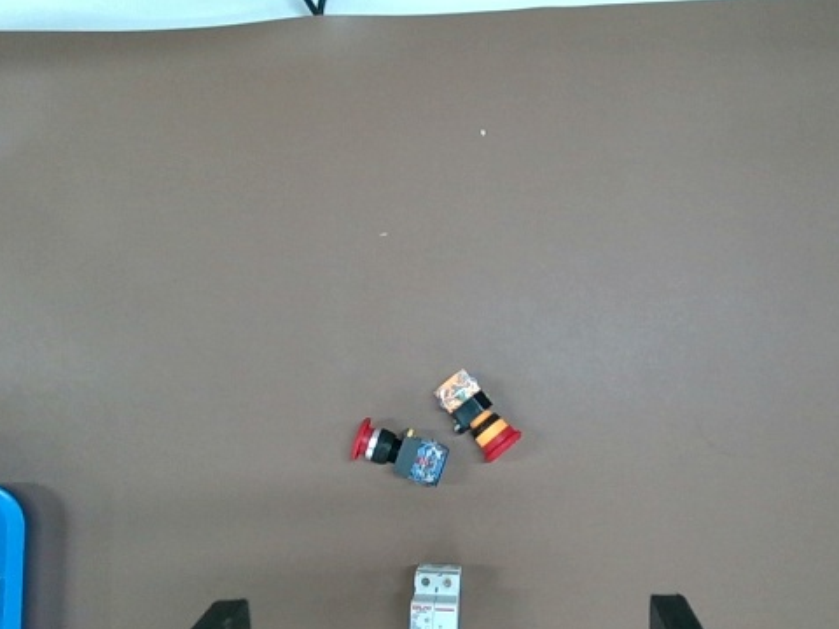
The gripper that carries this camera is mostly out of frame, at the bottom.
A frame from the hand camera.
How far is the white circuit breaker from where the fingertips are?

38.1 centimeters.

